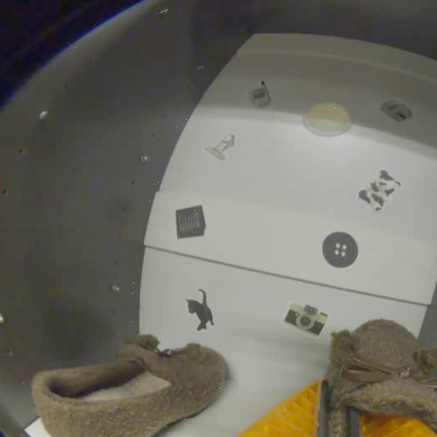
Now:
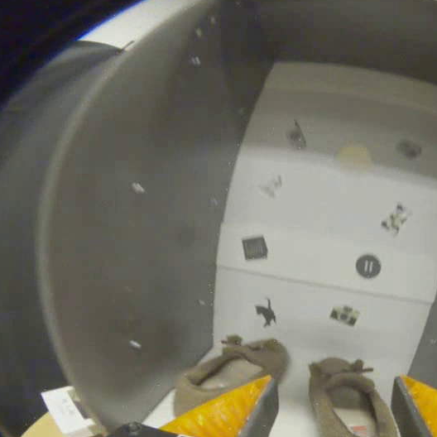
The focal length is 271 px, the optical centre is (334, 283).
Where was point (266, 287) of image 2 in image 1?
[201, 275]
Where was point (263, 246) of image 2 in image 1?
[200, 219]
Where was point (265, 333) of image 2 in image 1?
[196, 337]
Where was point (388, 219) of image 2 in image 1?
[369, 189]
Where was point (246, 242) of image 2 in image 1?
[180, 214]
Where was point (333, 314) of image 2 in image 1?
[291, 317]
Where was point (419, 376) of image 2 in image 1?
hidden
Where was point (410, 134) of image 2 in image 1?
[397, 97]
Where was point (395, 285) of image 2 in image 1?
[376, 278]
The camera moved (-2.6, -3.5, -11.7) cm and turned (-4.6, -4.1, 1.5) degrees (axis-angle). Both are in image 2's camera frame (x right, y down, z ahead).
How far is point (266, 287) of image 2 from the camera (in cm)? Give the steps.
In image 1: (201, 275)
Lens distortion: too large to triangulate
Depth ≈ 41.0 cm
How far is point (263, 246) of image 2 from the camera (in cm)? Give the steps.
In image 1: (200, 219)
Lens distortion: too large to triangulate
Depth ≈ 39.5 cm
